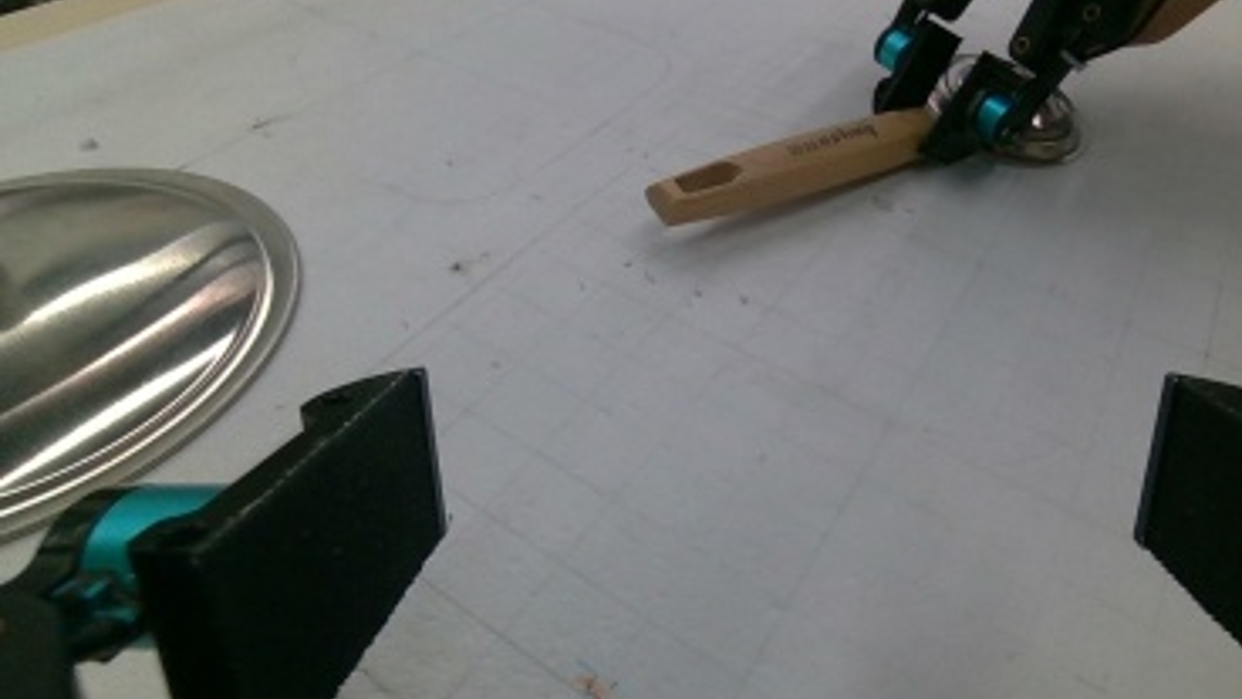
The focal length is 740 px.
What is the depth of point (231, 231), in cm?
22.6
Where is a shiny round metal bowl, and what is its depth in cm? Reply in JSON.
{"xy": [146, 251], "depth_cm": 21.4}
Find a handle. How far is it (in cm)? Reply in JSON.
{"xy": [821, 160], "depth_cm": 25.2}
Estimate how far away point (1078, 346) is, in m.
0.22
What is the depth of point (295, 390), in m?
0.19
